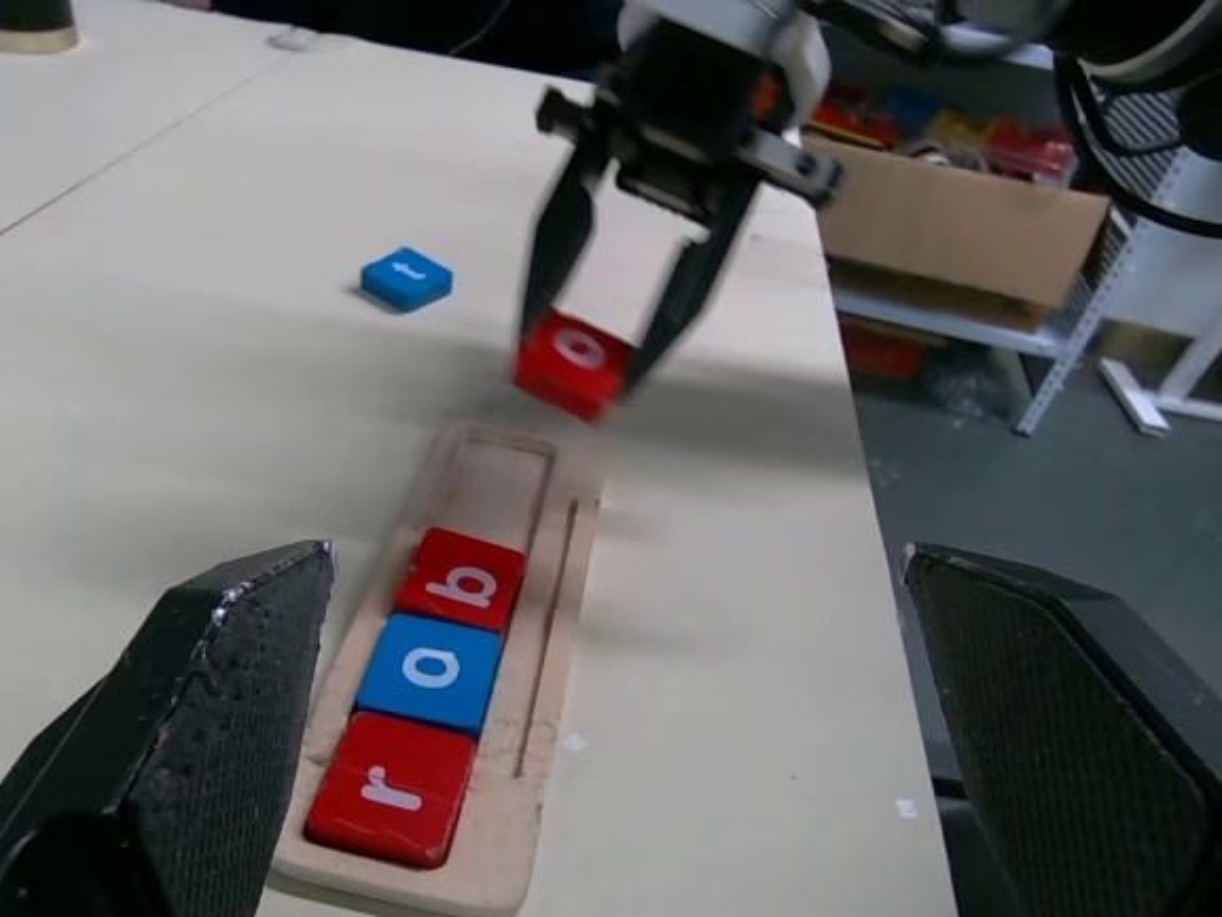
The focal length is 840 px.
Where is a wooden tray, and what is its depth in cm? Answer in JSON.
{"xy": [505, 479], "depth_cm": 29.8}
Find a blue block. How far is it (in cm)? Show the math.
Pixel: (407, 280)
Edges: (368, 298), (439, 264)
Size in pixels = √((439 − 368)² + (298 − 264)²) = 79 px
Actual size ≈ 3.8 cm
Distance from the camera = focal length × actual size ÷ size in pixels = 840 × 3.8 ÷ 79 = 40.4 cm
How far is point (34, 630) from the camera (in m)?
0.230
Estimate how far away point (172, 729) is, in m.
0.063
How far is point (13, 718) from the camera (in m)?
0.210
